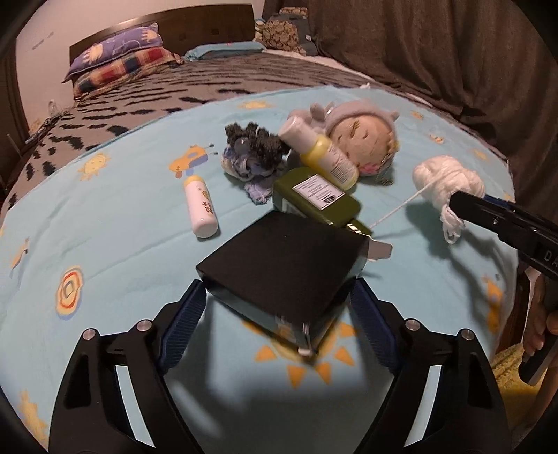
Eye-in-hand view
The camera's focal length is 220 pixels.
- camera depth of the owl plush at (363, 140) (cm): 17.0
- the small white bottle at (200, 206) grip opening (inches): 0.8
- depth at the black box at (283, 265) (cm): 10.7
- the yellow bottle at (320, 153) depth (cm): 16.4
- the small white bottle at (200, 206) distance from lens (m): 0.154
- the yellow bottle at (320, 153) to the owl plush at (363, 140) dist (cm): 4.5
